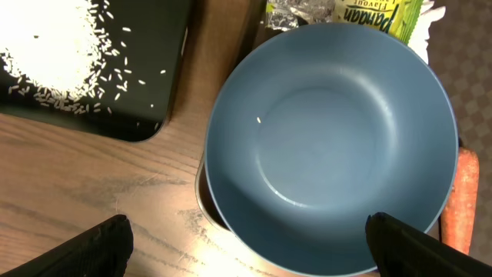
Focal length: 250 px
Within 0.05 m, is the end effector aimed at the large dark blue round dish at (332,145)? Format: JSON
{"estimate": false}
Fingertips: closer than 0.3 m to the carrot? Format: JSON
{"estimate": true}
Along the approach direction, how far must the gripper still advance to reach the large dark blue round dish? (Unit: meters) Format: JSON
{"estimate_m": 0.144}
